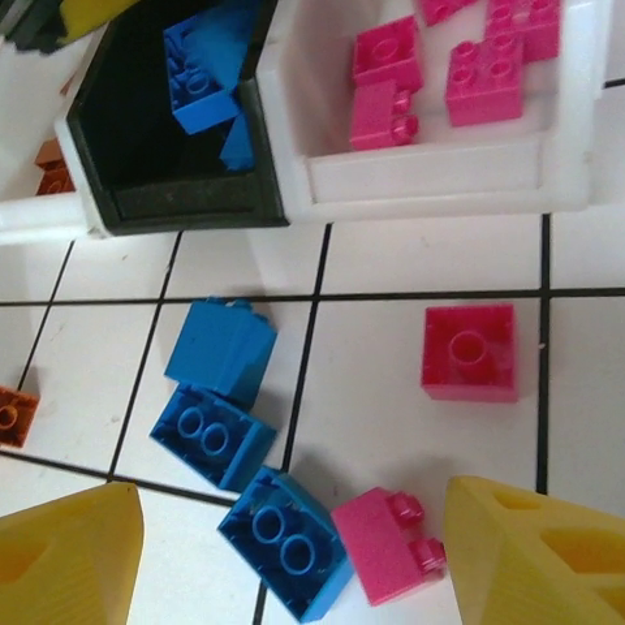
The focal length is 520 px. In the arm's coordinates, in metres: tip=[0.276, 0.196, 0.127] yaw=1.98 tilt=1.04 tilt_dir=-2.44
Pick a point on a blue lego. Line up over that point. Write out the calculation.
Blue lego: pixel (285, 539)
Spot straight below the gripper: (414, 544)
Error right in the picture ~ -0.050 m
Error up in the picture ~ 0.005 m
Picture right, in the arm's axes = (cos(yaw), sin(yaw)) = (cos(1.98), sin(1.98)) = (-0.398, 0.917)
Picture up, in the arm's axes = (-sin(yaw), cos(yaw)) = (-0.917, -0.398)
Move = error right * picture right + error up * picture up = -0.050 * (-0.398, 0.917) + 0.005 * (-0.917, -0.398) = (0.015, -0.048) m
New position = tip + move = (0.276, 0.196) + (0.015, -0.048) = (0.291, 0.148) m
Length of the move = sqrt(0.015**2 + (-0.048)**2) = 0.050 m
Lined up before the move (within 0.02 m)? 0.050 >= 0.02, so no
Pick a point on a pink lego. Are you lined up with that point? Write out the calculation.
Pink lego: pixel (389, 544)
Spot straight below the gripper: (414, 544)
Error right in the picture ~ -0.008 m
Error up in the picture ~ 0.000 m
Picture right, in the arm's axes = (cos(yaw), sin(yaw)) = (cos(1.98), sin(1.98)) = (-0.398, 0.917)
Picture up, in the arm's axes = (-sin(yaw), cos(yaw)) = (-0.917, -0.398)
Move = error right * picture right + error up * picture up = -0.008 * (-0.398, 0.917) + 0.000 * (-0.917, -0.398) = (0.003, -0.007) m
New position = tip + move = (0.276, 0.196) + (0.003, -0.007) = (0.279, 0.189) m
Length of the move = sqrt(0.003**2 + (-0.007)**2) = 0.008 m
Lined up (within 0.02 m)? 0.008 < 0.02, so yes
